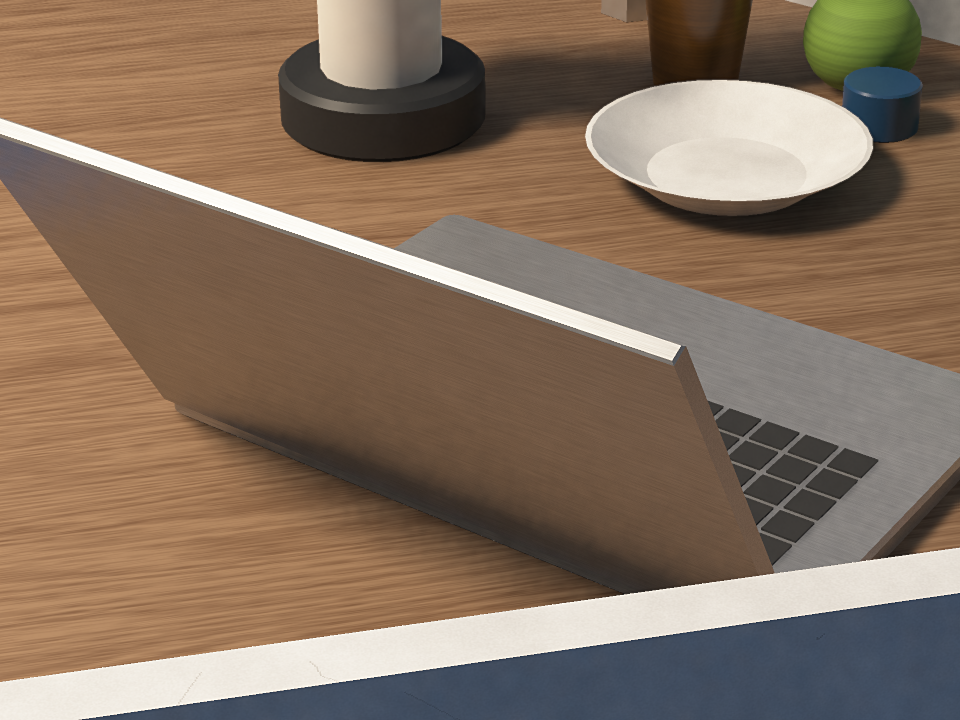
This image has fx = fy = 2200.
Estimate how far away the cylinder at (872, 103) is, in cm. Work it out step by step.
Physical size ≈ 4.3 cm
Edge pixels: (843, 100), (919, 108)
Size in pixels = √((919 − 843)² + (108 − 100)²) = 76 px
Depth = focal length × physical size / size in pixels = 2200 × 4.3 / 76 = 124.5 cm
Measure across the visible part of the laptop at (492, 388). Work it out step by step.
Physical size ≈ 37.5 cm
Edge pixels: (53, 249), (918, 523)
Size in pixels = √((918 − 53)² + (523 − 249)²) = 907 px
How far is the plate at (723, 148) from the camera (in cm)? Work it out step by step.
Physical size ≈ 15.2 cm
Edge pixels: (589, 148), (872, 148)
Size in pixels = 872 − 589 = 283 px
Depth = focal length × physical size / size in pixels = 2200 × 15.2 / 283 = 118.2 cm
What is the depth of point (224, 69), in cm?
134.3
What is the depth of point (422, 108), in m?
1.213
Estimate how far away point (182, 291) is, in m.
0.867
